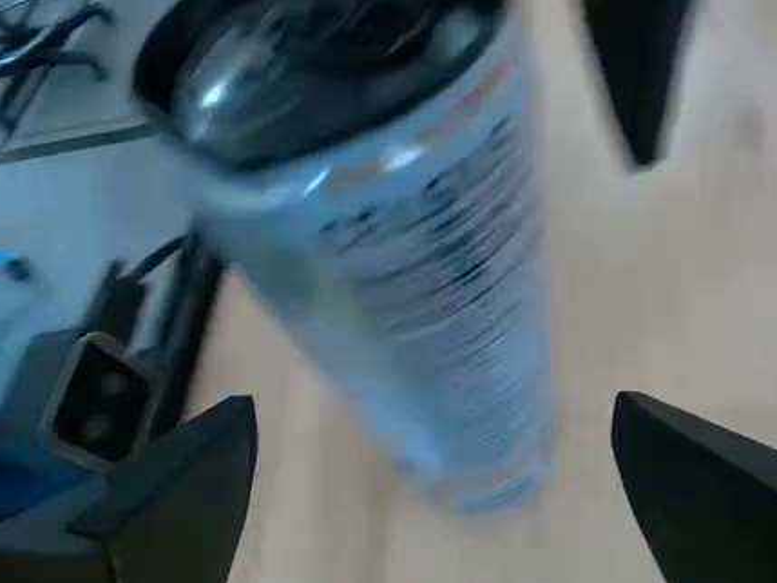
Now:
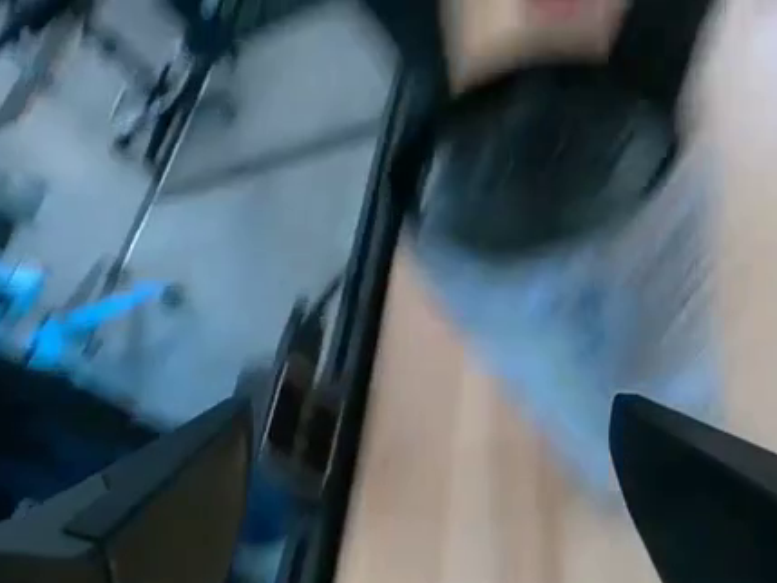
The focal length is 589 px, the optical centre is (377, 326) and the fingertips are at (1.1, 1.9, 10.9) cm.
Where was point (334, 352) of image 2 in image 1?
[159, 321]
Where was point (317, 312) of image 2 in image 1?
[139, 276]
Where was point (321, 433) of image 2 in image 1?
[131, 412]
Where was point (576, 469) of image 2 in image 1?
[410, 465]
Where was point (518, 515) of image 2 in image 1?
[346, 511]
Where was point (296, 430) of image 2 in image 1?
[94, 406]
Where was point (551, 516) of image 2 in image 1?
[380, 515]
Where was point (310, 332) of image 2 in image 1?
[127, 296]
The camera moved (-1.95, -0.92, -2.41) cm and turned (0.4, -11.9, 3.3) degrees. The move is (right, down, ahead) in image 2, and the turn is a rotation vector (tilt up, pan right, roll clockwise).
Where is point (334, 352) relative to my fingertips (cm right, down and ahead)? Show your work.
Same point in image 1: (159, 321)
Lens distortion: small
Corrected for the turn = (159, 321) rotated by (-0.4, 11.9, -3.3) degrees = (290, 334)
Disparity in x = 290 - 334 = -44 px
Pixels from centre = 290 - 377 = -87 px
Depth = (focal length × move right - pixels from centre × move ahead) / disparity = (589 × (-1.95) - (-87) × (-2.41)) / (-44) = (-1148.55 - 209.67) / (-44) = -1358.22 / (-44) = 30.9 cm
Right of the camera = (x - centre x) × depth / focal length = (334 - 377) × 30.9 / 589 = -2.3 cm
Down from the camera = (y - centre y) × depth / focal length = (352 - 326) × 30.9 / 589 = 1.4 cm
From the fingertips = (right, down, depth) - fingertips = (-2.3, 1.4, 30.9) - (1.1, 1.9, 10.9) = (-3.4, -0.5, 20.0) cm
If I closed now, would that point be between the fingertips? no
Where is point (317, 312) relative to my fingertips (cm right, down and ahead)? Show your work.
Same point in image 1: (139, 276)
Lens distortion: small
Corrected for the turn = (139, 276) rotated by (-0.4, 11.9, -3.3) degrees = (270, 293)
Disparity in x = 270 - 317 = -47 px
Pixels from centre = 270 - 377 = -107 px
Depth = (focal length × move right - pixels from centre × move ahead) / disparity = (589 × (-1.95) - (-107) × (-2.41)) / (-47) = (-1148.55 - 257.87) / (-47) = -1406.42 / (-47) = 29.9 cm
Right of the camera = (x - centre x) × depth / focal length = (317 - 377) × 29.9 / 589 = -3.0 cm
Down from the camera = (y - centre y) × depth / focal length = (312 - 326) × 29.9 / 589 = -0.7 cm
From the fingertips = (right, down, depth) - fingertips = (-3.0, -0.7, 29.9) - (1.1, 1.9, 10.9) = (-4.1, -2.6, 19.0) cm
If I closed now, would that point be between the fingertips? no
